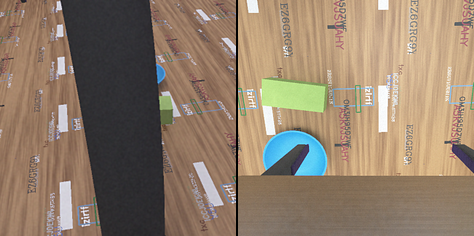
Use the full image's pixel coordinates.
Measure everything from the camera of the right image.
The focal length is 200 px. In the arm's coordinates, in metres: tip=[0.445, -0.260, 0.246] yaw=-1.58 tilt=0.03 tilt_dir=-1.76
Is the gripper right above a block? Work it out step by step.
Block: at (294, 94)
Going straight down, the gripper lands at: (366, 93)
Gap right in the image ≈ -0.116 m
Gap up in the image ≈ 0.004 m
Image right, in the arm's axes = (cos(yaw), sin(yaw)) = (cos(-1.58), sin(-1.58)) = (-0.009, -1.000)
Image up, in the arm's axes = (-sin(yaw), cos(yaw)) = (1.000, -0.009)
Move = gap right · image right + gap up · image up = -0.116 · (-0.009, -1.000) + 0.004 · (1.000, -0.009) = (0.005, 0.116) m
Target = tip + move = (0.445, -0.260) + (0.005, 0.116) = (0.450, -0.144) m
Length of the move = √(0.005² + 0.116²) = 0.116 m
Lined up (within 0.02 m)? 0.116 ≥ 0.02, so no
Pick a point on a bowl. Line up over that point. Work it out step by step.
Bowl: at (289, 141)
Going straight down, the gripper lands at: (366, 93)
Gap right in the image ≈ -0.141 m
Gap up in the image ≈ -0.087 m
Image right, in the arm's axes = (cos(yaw), sin(yaw)) = (cos(-1.58), sin(-1.58)) = (-0.009, -1.000)
Image up, in the arm's axes = (-sin(yaw), cos(yaw)) = (1.000, -0.009)
Move = gap right · image right + gap up · image up = -0.141 · (-0.009, -1.000) + (-0.087) · (1.000, -0.009) = (-0.086, 0.142) m
Target = tip + move = (0.445, -0.260) + (-0.086, 0.142) = (0.359, -0.118) m
Length of the move = √((-0.086)² + 0.142²) = 0.166 m
Already lined up (within 0.02 m)? 0.166 ≥ 0.02, so no
